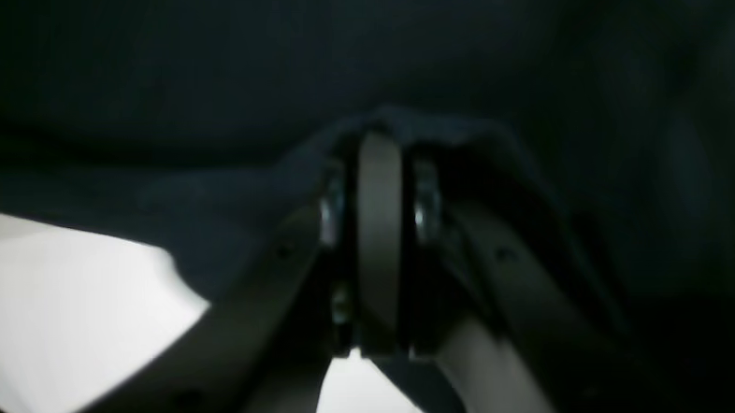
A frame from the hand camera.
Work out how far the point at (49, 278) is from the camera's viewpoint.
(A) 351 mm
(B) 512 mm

A

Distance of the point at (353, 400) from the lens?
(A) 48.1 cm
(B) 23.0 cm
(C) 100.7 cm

B

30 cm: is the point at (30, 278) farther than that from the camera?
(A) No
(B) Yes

B

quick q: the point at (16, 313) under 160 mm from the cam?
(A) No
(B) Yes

A

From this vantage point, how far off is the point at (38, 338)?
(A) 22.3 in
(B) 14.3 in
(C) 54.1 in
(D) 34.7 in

B

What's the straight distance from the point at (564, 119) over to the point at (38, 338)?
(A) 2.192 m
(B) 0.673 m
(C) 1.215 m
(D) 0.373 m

D

